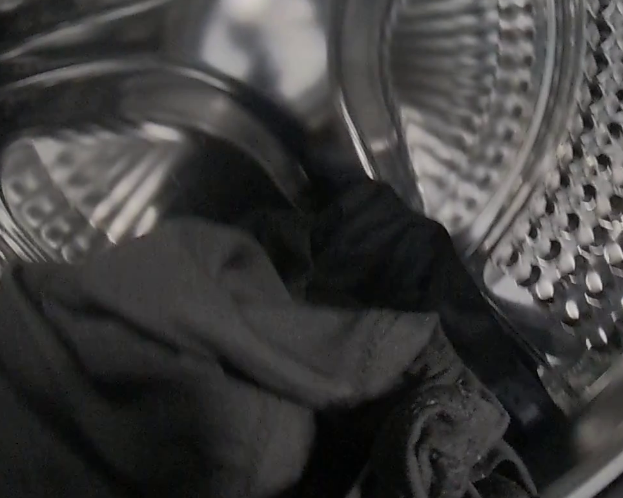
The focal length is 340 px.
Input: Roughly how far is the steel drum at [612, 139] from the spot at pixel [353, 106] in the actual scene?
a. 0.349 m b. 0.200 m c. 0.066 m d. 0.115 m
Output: b
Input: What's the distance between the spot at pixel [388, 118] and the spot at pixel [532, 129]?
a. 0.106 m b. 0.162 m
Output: b
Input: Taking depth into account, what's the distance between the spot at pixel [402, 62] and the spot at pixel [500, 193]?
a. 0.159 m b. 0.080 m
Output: a
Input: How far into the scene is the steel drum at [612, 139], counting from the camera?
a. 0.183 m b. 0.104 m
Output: a
